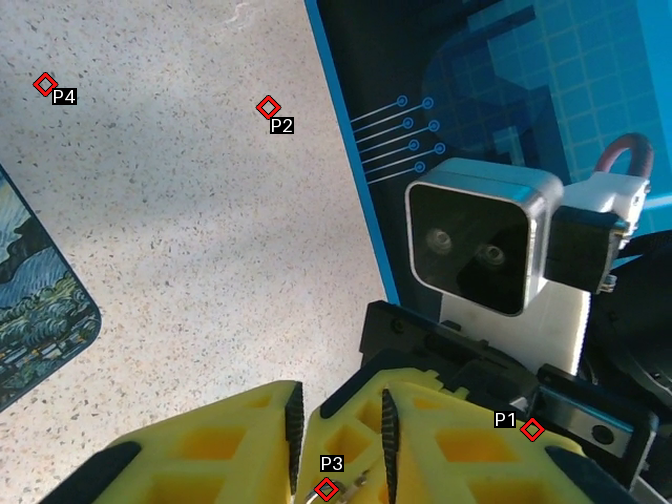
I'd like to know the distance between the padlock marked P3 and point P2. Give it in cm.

46.4 cm

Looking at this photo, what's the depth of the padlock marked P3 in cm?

10.2 cm

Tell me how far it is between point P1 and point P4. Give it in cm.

34.1 cm

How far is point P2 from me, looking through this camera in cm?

49.4 cm

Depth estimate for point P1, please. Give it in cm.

6.6 cm

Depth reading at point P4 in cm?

27.5 cm

